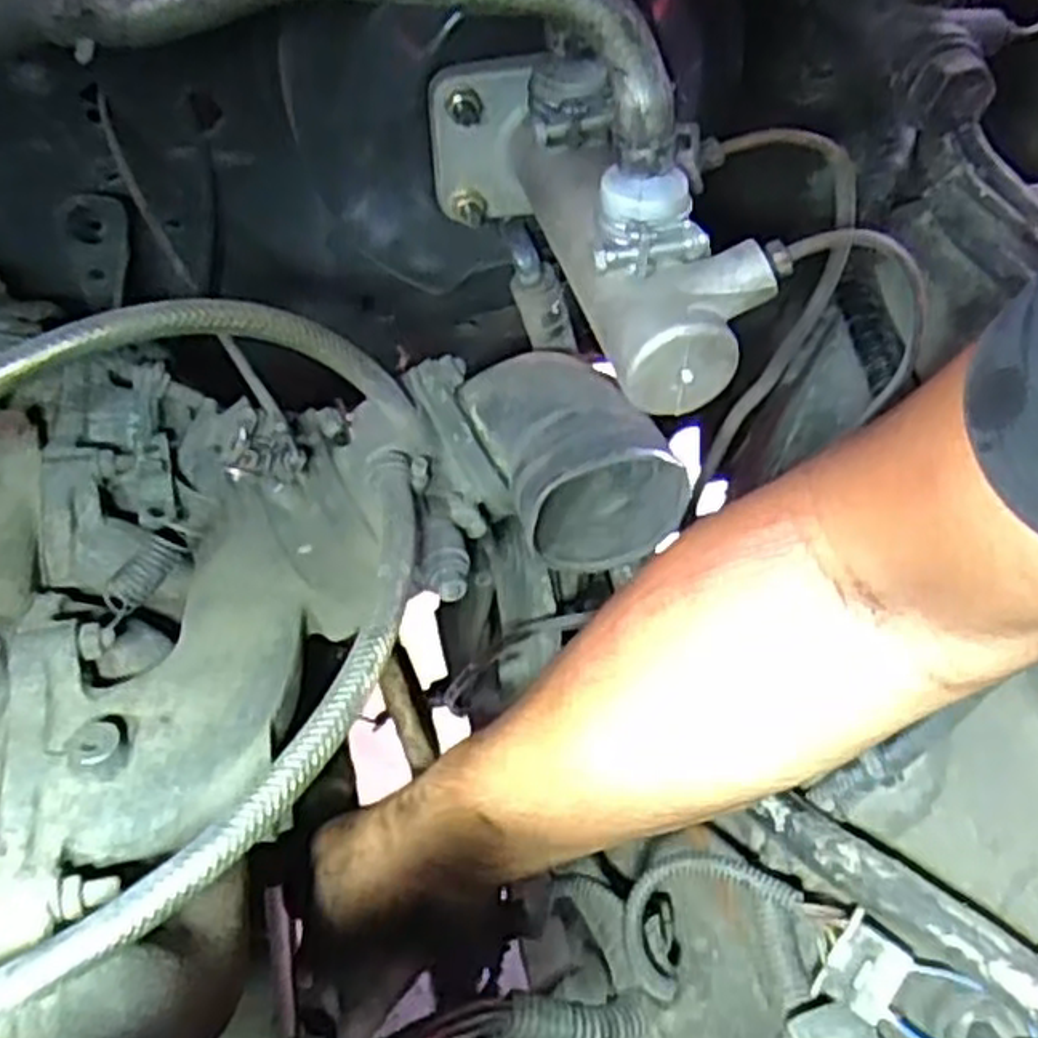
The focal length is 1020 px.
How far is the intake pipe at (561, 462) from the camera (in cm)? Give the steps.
Endpoints: (531, 352), (636, 564)
Real size: about 9.7 cm
Size in pixels = sqrt((636 - 531)^2 + (564 - 352)^2) = 237 px
Depth = focal length * real size / size in pixels = 1020 * 9.7 / 237 = 41.7 cm
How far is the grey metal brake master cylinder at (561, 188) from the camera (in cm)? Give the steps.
Endpoints: (443, 70), (738, 367)
Real size: about 14.7 cm
Size in pixels = sqrt((738 - 443)^2 + (367 - 70)^2) = 419 px
Depth = focal length * real size / size in pixels = 1020 * 14.7 / 419 = 35.8 cm
